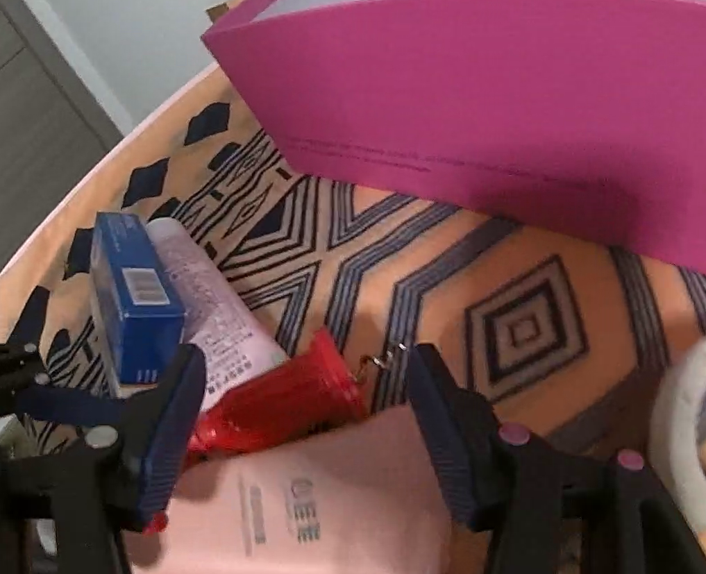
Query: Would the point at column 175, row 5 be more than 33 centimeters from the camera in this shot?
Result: Yes
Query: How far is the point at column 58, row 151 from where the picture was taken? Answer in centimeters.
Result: Estimated at 109.5 centimeters.
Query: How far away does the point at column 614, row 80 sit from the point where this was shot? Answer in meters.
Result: The camera is 0.094 meters from the point at column 614, row 80.
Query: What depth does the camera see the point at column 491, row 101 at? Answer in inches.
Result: The point at column 491, row 101 sits about 5.1 inches away.
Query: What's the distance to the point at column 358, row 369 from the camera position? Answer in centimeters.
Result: Estimated at 16.6 centimeters.
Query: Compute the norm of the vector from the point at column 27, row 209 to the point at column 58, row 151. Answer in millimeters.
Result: Best guess: 218 millimeters.
